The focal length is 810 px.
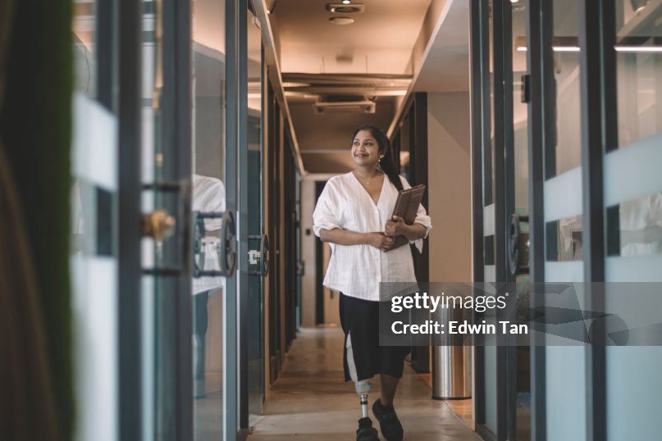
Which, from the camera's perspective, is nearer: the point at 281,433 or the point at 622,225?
the point at 622,225

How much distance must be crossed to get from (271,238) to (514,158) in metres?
2.61

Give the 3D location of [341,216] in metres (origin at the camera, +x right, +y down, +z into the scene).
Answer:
(0.05, -0.02, 4.09)

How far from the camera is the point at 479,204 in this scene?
4.47m

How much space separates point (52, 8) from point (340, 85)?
7445 millimetres

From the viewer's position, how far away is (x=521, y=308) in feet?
12.0

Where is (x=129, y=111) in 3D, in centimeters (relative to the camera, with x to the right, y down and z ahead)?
(-37, -20, 145)

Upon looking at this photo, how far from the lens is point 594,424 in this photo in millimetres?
2574

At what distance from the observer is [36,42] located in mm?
1123

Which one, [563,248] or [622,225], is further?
[563,248]

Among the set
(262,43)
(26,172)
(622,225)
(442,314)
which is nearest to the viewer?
(26,172)

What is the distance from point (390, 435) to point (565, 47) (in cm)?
215

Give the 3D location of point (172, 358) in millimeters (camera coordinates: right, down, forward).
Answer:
(-345, 301, 1753)

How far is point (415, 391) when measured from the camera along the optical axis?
19.6ft

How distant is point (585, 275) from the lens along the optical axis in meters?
2.58

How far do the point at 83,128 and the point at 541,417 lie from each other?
2525 millimetres

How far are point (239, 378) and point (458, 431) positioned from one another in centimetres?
124

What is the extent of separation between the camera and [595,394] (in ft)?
8.45

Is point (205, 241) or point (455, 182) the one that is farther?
point (455, 182)

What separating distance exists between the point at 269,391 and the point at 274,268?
1.01m

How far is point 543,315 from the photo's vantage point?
10.6 feet

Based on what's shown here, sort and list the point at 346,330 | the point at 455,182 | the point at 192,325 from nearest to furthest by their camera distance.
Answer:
the point at 192,325 < the point at 346,330 < the point at 455,182

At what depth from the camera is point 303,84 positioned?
8.35 meters
